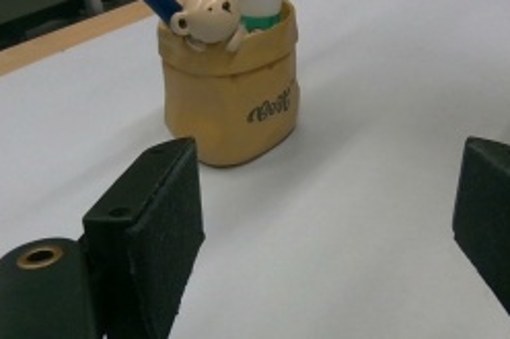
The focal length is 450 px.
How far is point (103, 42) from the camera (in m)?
0.41
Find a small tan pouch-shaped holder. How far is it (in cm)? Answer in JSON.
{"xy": [229, 89], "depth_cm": 23.7}
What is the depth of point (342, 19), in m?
0.43
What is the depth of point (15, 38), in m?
1.82
